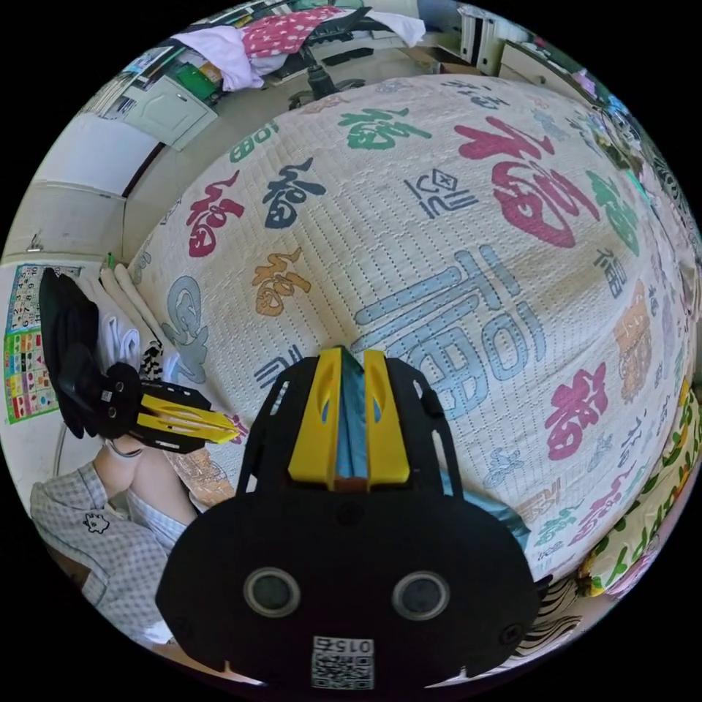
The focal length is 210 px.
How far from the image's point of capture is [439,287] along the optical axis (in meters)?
0.165

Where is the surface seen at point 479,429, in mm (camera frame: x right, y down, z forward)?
(129, 74, 182)

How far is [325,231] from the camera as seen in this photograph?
0.585ft

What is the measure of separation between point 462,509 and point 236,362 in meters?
0.249

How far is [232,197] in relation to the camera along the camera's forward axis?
0.192 m

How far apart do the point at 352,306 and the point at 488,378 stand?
0.143m

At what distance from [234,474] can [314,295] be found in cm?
29.9

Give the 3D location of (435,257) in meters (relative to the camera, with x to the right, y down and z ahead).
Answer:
(0.072, -0.088, 0.162)

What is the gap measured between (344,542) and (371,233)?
208 millimetres

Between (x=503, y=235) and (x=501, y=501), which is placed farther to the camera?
(x=501, y=501)

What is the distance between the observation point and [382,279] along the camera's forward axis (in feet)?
0.574

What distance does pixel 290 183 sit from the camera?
0.575 feet

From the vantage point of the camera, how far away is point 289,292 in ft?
0.639

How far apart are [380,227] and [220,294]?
19.8 cm

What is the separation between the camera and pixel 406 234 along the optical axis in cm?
16.4

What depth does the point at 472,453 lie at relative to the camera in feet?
0.614

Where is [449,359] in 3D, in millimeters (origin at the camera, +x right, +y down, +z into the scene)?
(84, 2, 170)

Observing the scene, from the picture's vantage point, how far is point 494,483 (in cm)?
19.0

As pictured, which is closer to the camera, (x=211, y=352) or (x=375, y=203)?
(x=375, y=203)

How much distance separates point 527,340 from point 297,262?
9.17 inches

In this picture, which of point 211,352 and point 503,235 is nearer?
point 503,235
